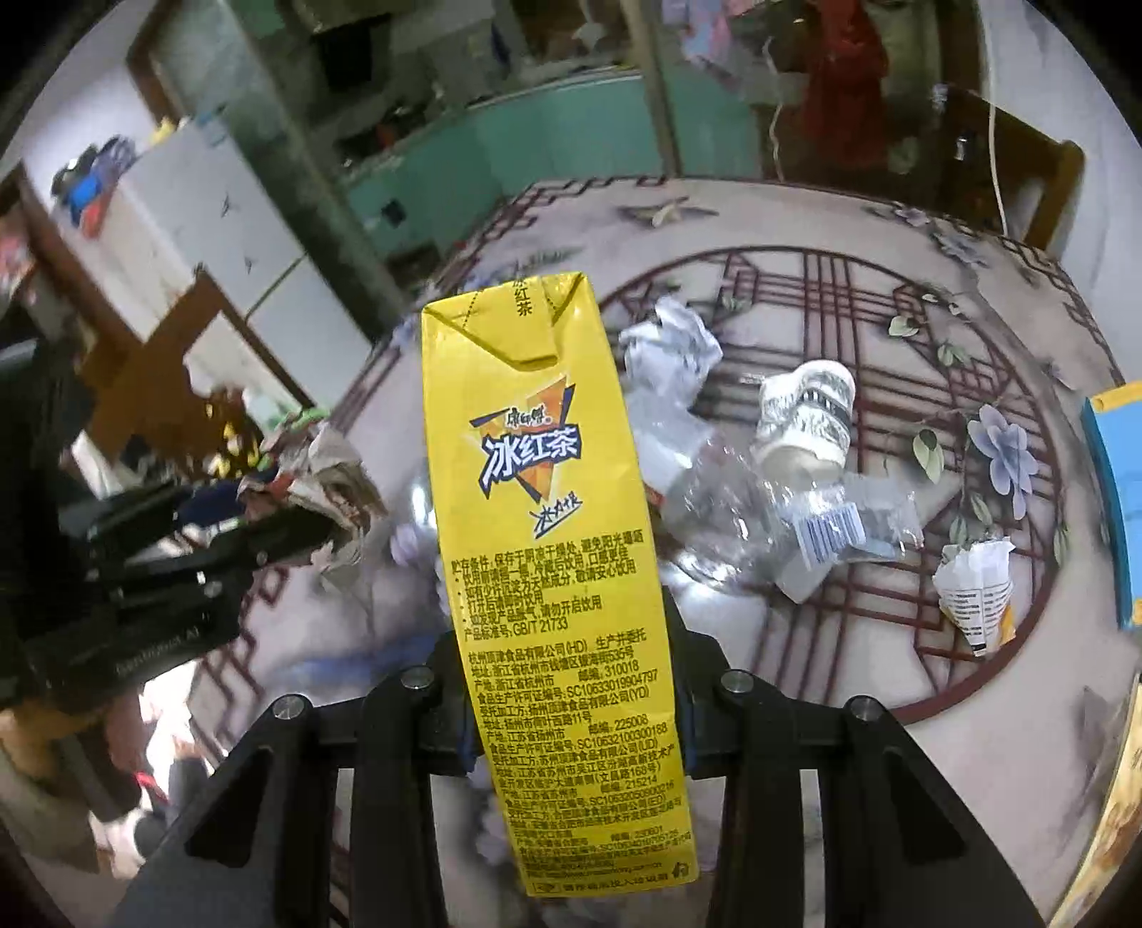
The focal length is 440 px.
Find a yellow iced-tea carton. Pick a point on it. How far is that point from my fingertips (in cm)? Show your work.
Where the fingertips would meet: at (576, 603), depth ≈ 12.9 cm
Yellow iced-tea carton: at (550, 557), depth ≈ 8.1 cm
Forward = object depth − fingertip depth = 8.1 − 12.9 = -4.8 cm
Right of the fingertips ≈ -0.5 cm
Down from the fingertips ≈ -2.2 cm
Distance = √(forward² + right² + down²) = √((-4.8)² + (-0.5)² + (-2.2)²) = 5.3 cm
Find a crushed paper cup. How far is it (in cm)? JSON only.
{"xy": [807, 415], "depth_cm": 21.3}
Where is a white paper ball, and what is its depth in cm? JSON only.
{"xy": [671, 350], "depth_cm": 26.1}
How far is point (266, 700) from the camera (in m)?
0.25
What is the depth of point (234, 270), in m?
1.11
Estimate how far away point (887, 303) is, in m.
0.30
